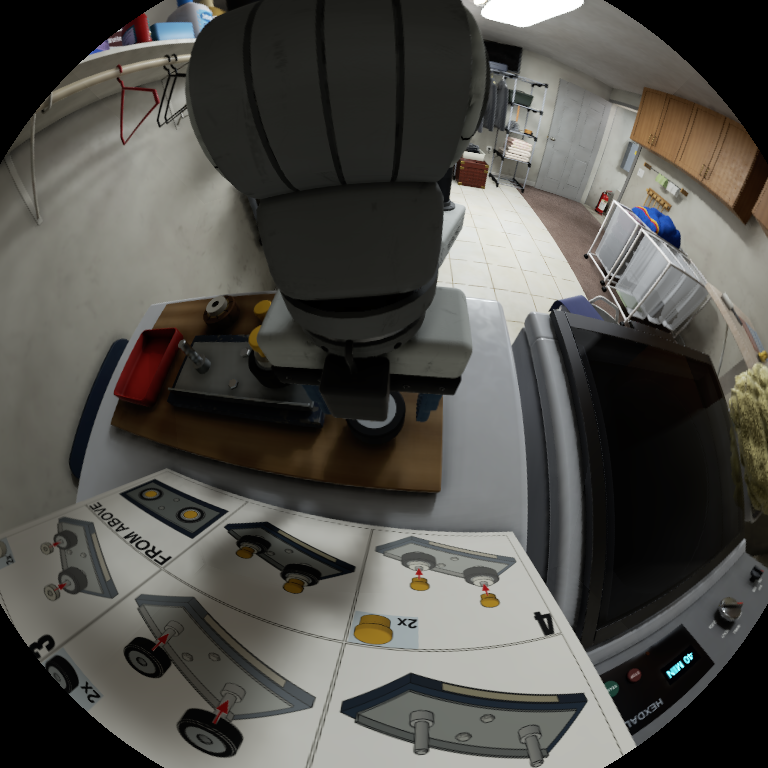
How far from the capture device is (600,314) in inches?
34.69

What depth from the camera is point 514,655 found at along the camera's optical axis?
0.080 metres

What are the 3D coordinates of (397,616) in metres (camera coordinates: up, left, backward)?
(-0.144, -0.008, -0.121)

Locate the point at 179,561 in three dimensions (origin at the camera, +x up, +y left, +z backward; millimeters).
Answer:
(-129, 149, -122)

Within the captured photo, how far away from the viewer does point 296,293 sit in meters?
0.083

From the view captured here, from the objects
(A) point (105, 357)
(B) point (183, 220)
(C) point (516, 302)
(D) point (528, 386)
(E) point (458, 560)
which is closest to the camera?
(E) point (458, 560)

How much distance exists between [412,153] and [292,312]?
0.074m

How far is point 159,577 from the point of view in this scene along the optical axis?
0.324 feet

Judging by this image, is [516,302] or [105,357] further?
[516,302]

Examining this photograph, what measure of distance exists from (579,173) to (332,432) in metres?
5.122

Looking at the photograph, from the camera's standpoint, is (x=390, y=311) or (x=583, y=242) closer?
(x=390, y=311)

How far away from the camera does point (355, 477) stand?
0.818 feet

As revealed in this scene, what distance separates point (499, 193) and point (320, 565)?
13.211 ft

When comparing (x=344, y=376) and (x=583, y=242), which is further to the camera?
(x=583, y=242)

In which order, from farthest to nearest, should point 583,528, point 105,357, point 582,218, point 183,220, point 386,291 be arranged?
point 582,218 → point 183,220 → point 105,357 → point 583,528 → point 386,291

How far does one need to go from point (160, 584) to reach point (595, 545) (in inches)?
16.21

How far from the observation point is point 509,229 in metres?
2.193

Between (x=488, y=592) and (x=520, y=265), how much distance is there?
2.356 meters

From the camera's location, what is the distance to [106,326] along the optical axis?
1.636 ft

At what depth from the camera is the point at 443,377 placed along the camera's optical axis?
14.3cm

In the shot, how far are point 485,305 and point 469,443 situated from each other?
0.215m

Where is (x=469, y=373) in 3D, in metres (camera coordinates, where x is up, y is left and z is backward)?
(0.013, -0.105, -0.316)

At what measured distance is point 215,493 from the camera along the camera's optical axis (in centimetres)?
23.6
